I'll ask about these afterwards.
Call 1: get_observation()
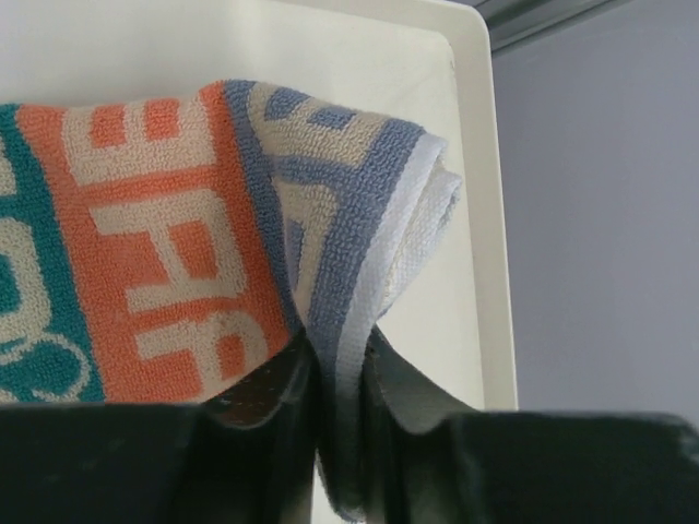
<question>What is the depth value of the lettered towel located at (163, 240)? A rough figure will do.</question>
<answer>15 cm.</answer>
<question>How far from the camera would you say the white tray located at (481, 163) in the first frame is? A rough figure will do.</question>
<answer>26 cm.</answer>
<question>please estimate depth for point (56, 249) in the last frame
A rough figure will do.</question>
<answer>14 cm.</answer>
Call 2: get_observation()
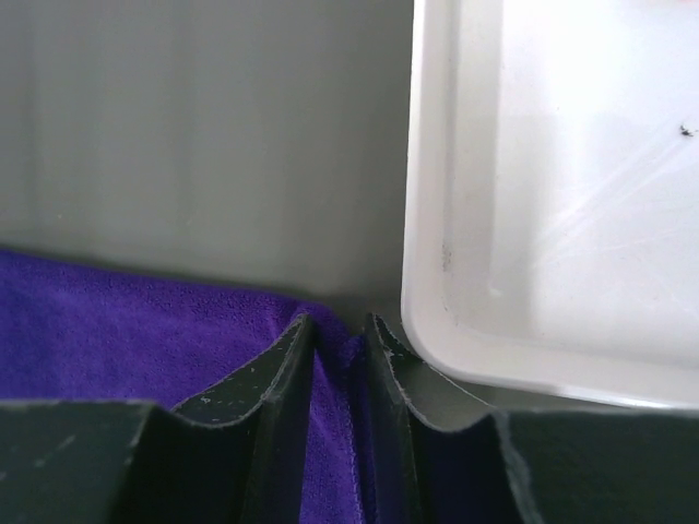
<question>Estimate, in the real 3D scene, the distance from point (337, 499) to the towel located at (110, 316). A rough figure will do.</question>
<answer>14 cm.</answer>
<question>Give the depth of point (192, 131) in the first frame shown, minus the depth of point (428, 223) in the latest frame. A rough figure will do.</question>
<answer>4 cm.</answer>
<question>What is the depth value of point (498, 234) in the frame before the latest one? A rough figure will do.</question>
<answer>26 cm.</answer>
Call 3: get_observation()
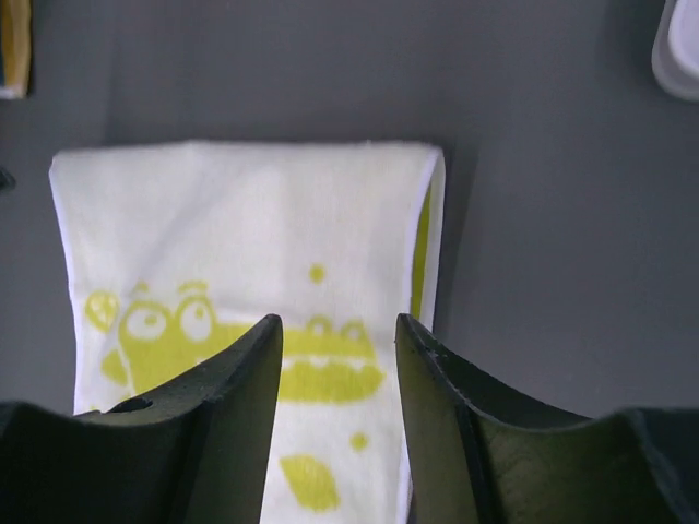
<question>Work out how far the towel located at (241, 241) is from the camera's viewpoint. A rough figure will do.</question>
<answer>23 cm.</answer>
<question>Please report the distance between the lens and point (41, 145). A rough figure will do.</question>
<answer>30 cm.</answer>
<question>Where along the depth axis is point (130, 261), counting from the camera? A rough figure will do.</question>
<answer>26 cm.</answer>
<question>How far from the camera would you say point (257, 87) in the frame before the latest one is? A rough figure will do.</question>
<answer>17 cm.</answer>
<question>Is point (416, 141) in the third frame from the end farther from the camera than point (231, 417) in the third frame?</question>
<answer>Yep.</answer>
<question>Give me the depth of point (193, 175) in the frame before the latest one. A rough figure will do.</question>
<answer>19 cm.</answer>
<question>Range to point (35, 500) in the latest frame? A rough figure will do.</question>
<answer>3 cm.</answer>
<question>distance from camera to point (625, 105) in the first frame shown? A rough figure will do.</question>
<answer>26 cm.</answer>
